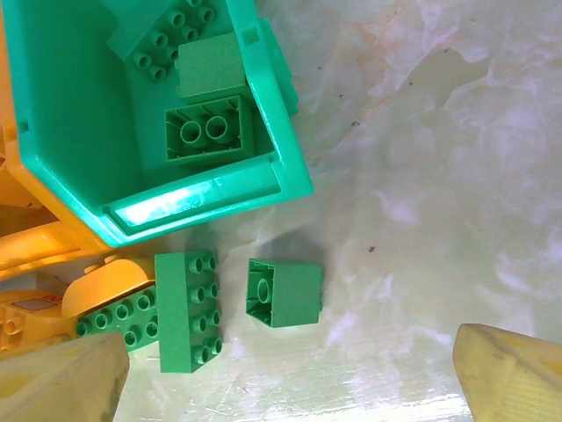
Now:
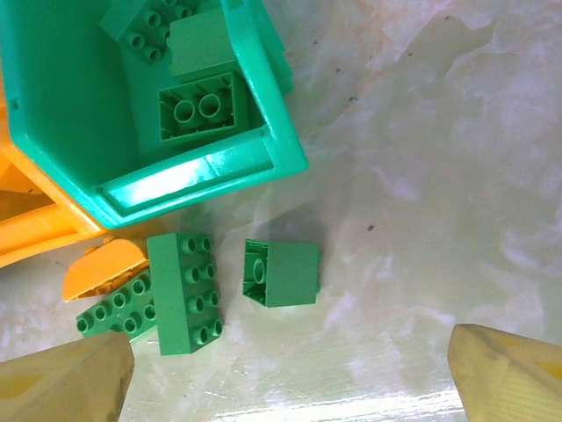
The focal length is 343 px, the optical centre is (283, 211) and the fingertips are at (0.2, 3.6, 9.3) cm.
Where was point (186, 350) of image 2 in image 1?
[187, 369]
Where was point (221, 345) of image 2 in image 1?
[222, 363]
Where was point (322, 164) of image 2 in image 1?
[325, 187]
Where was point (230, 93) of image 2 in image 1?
[237, 116]
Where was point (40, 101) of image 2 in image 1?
[50, 122]
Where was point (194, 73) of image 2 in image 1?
[202, 95]
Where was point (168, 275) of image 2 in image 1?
[174, 294]
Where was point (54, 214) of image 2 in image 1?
[58, 232]
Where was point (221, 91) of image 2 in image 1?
[227, 113]
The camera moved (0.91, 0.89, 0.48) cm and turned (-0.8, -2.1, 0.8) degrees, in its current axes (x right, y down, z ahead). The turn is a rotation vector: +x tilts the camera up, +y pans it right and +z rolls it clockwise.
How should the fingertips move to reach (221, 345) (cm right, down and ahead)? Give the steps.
Same point in image 1: (222, 363)
Lens distortion: small
Without the rotation = (222, 363) rotated by (0.8, 2.1, -0.8) degrees = (237, 357)
Disparity in x = 237 − 221 = 16 px
Pixels from centre = 237 − 283 = -46 px
Depth = (focal length × move right − pixels from centre × move ahead) / disparity = (343 × 0.91 − (-46) × 0.48) / 16 = (312.13 − (-22.08)) / 16 = 334.21 / 16 = 20.9 cm
Right of the camera = (x − centre x) × depth / focal length = (221 − 283) × 20.9 / 343 = -3.8 cm
Down from the camera = (y − centre y) × depth / focal length = (345 − 211) × 20.9 / 343 = 8.2 cm
From the fingertips = (right, down, depth) − fingertips = (-3.8, 8.2, 20.9) − (0.2, 3.6, 9.3) = (-4.0, 4.6, 11.6) cm
Would the fingertips close on that exact spot? no
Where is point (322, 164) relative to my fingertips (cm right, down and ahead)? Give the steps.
Same point in image 1: (325, 187)
Lens distortion: small
Without the rotation = (325, 187) rotated by (0.8, 2.1, -0.8) degrees = (338, 181)
Disparity in y = 181 − 164 = 17 px
Pixels from centre = 181 − 211 = -30 px
Depth = (focal length × move down − pixels from centre × move ahead) / disparity = (343 × 0.89 − (-30) × 0.48) / 17 = (305.27 − (-14.4)) / 17 = 319.67 / 17 = 18.8 cm
Right of the camera = (x − centre x) × depth / focal length = (322 − 283) × 18.8 / 343 = 2.1 cm
Down from the camera = (y − centre y) × depth / focal length = (164 − 211) × 18.8 / 343 = -2.6 cm
From the fingertips = (right, down, depth) − fingertips = (2.1, -2.6, 18.8) − (0.2, 3.6, 9.3) = (1.9, -6.2, 9.5) cm
Would the fingertips close on that exact spot? no
